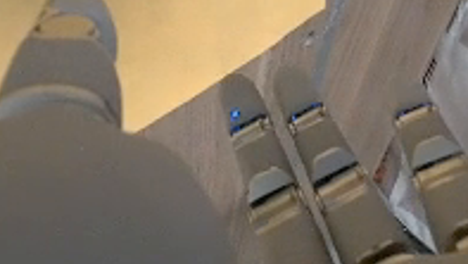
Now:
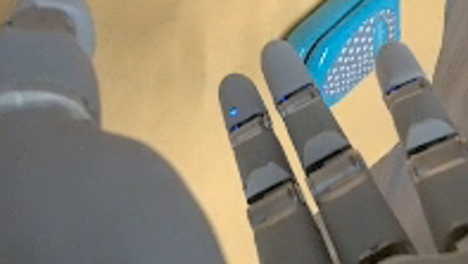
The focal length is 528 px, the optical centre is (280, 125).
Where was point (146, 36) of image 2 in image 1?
out of view
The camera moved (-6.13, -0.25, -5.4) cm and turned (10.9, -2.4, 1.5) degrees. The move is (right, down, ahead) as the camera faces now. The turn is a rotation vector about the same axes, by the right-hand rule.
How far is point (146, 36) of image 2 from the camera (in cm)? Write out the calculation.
In image 1: out of view, so can't triangulate
Estimated depth ~ 23.4 cm
